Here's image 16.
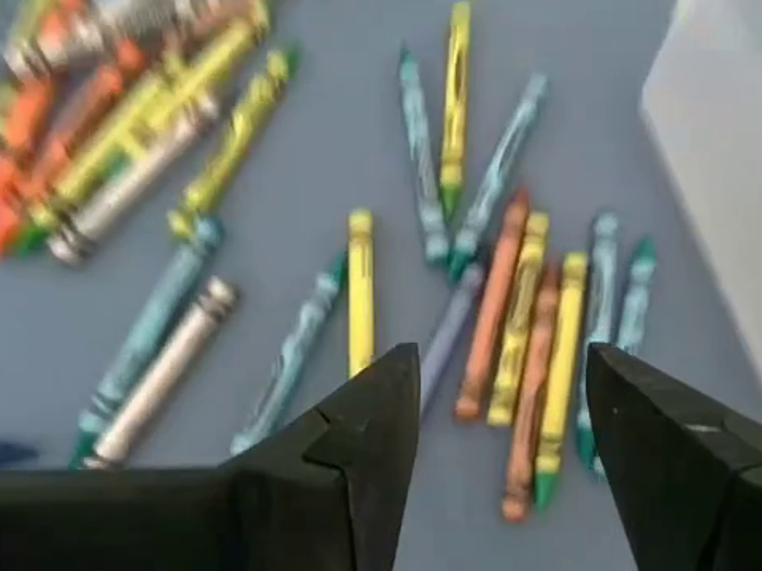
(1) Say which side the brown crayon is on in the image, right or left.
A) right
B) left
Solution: A
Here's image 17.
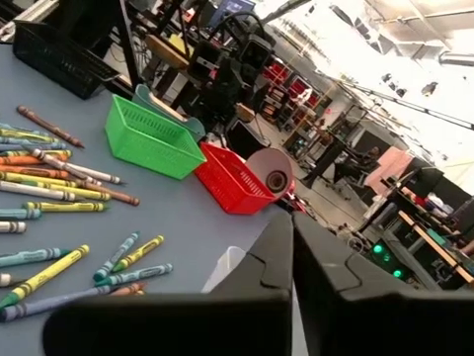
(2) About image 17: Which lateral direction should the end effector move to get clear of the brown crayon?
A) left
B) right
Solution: B
